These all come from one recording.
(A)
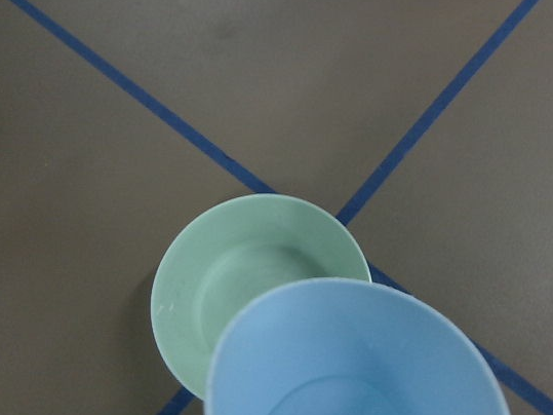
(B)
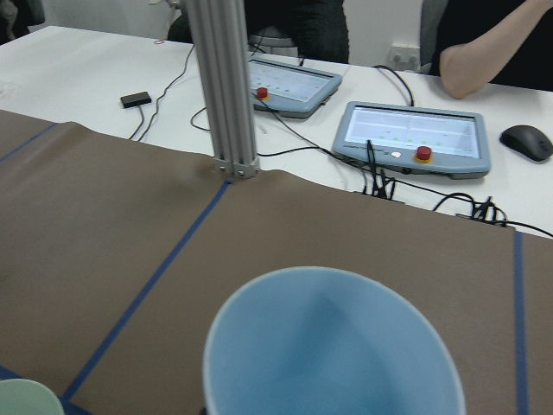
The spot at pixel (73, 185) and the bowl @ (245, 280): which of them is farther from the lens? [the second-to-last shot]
The spot at pixel (73, 185)
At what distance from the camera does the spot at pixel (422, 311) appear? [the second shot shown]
0.438m
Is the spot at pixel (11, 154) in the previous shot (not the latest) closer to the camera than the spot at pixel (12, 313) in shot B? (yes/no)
Yes
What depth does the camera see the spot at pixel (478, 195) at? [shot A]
0.313m
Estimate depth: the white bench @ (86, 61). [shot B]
1.225m
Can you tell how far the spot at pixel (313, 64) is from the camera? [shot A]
0.373m
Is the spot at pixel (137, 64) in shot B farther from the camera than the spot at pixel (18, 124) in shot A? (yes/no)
Yes
